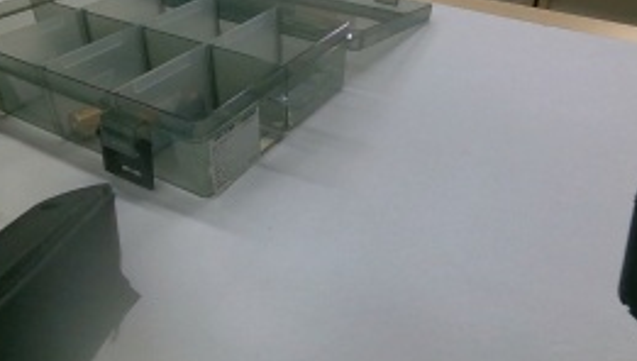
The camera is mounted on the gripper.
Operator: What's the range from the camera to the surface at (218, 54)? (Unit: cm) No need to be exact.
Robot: 27
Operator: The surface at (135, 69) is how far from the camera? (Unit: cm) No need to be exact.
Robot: 29
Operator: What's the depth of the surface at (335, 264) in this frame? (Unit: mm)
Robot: 203
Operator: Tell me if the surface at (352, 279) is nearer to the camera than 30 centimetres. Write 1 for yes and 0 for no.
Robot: 1
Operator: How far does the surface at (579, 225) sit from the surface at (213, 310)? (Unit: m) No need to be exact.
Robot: 0.15
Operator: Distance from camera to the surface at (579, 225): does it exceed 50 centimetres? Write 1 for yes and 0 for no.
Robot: 0
